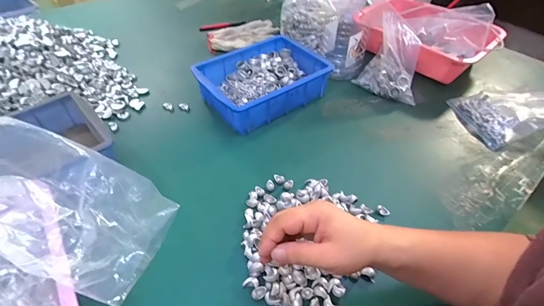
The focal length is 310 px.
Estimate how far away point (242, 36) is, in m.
0.82
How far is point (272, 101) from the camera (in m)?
0.60
